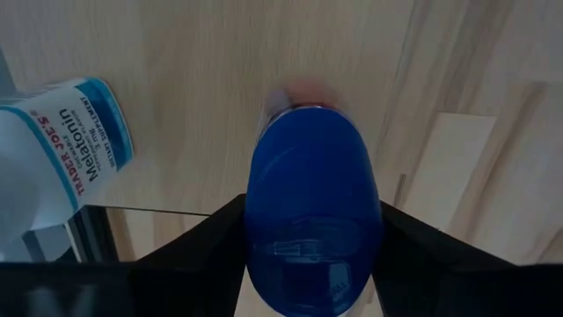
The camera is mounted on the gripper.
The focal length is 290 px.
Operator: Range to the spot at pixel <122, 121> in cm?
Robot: 14.7cm
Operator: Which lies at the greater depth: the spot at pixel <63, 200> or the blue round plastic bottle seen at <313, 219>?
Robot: the spot at pixel <63, 200>
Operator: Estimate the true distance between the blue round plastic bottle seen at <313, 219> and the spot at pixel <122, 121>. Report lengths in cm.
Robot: 12.1cm
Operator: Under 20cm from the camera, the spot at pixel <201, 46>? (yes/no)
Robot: yes
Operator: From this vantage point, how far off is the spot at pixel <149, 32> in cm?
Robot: 12.8cm
